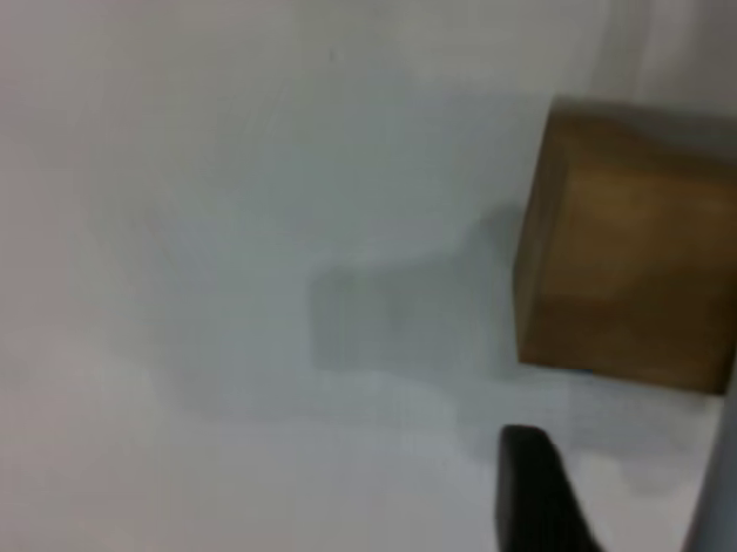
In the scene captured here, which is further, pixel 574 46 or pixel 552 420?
pixel 552 420

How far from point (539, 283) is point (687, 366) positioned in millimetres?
24

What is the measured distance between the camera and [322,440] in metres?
0.165

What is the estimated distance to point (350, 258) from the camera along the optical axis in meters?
0.143

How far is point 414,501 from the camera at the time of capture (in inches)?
6.64

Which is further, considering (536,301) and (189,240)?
(189,240)

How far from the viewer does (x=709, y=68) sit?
118 millimetres

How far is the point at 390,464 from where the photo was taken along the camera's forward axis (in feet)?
0.541

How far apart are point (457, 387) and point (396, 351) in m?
0.015

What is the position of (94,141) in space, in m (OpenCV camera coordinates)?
(-0.054, -0.027, 0.141)

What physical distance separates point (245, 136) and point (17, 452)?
10.8 centimetres

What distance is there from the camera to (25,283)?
0.159 meters

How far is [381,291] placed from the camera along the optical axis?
146 mm

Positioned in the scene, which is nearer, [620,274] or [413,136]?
[620,274]

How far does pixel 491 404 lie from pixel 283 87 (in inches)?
3.09

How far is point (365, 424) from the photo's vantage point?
0.161 m

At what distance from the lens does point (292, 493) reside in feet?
0.570

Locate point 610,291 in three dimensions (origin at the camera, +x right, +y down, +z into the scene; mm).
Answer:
(33, 2, 99)

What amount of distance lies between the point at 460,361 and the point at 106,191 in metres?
0.081

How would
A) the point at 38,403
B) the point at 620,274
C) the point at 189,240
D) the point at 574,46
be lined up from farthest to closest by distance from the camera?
the point at 38,403 → the point at 189,240 → the point at 574,46 → the point at 620,274

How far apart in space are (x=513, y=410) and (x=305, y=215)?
0.200 ft

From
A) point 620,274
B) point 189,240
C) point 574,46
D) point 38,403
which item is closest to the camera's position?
point 620,274

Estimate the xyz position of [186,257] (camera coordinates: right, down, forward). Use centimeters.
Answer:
(-3.8, -0.4, 14.9)
